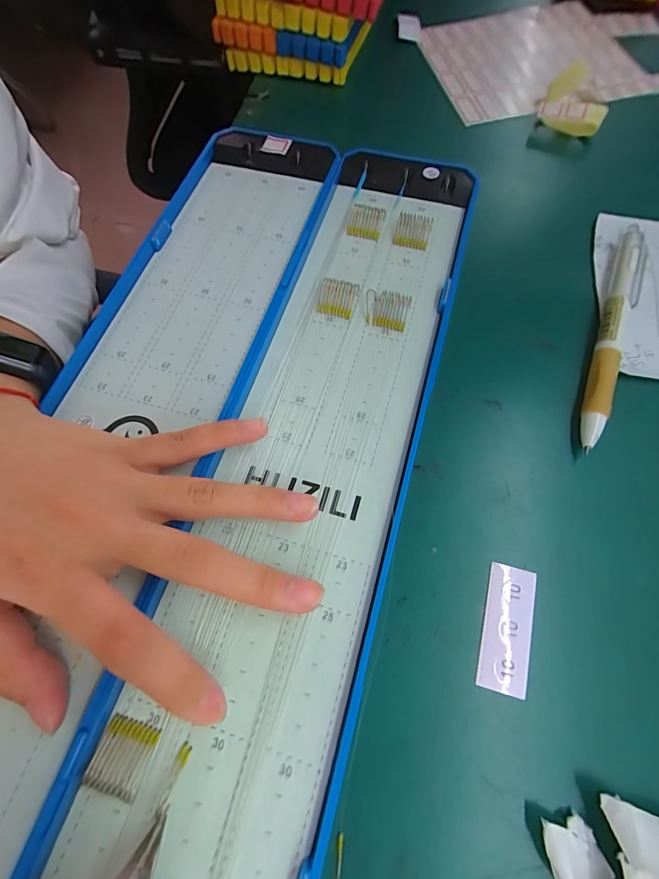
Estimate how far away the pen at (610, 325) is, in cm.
19.4
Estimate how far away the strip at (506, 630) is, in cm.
15.1
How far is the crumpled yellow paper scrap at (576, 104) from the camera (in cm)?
25.3
